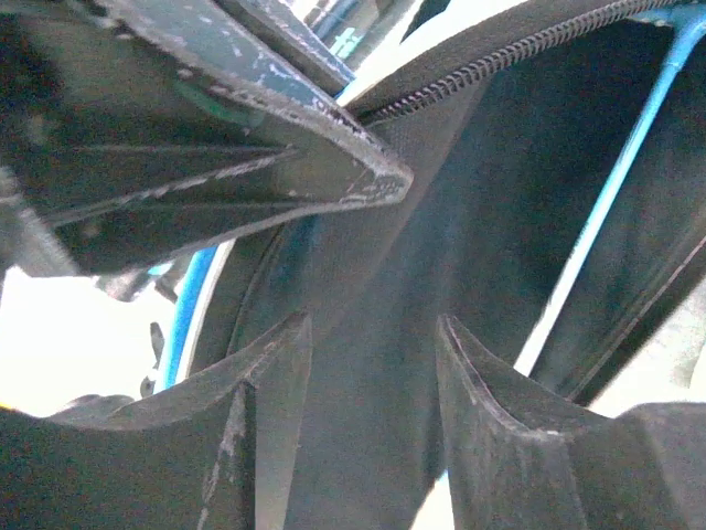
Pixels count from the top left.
Find the distance between the surface at (1, 80) and the camera. [inches] A rough figure will do. Just the number.
3
Report the depth value at the surface at (104, 375). [inches] A rough figure will do. Just the number.
20
If I'm looking through this camera, how far away is the surface at (1, 145) (inches)? A rough figure will do. Just the number.
3
Who's closer to the camera, the surface at (265, 402) or the surface at (319, 210)?
surface at (265, 402)
How much farther than the surface at (677, 435) is the surface at (148, 370) from the camera (inches)? A rough figure will do. Just the number.
17
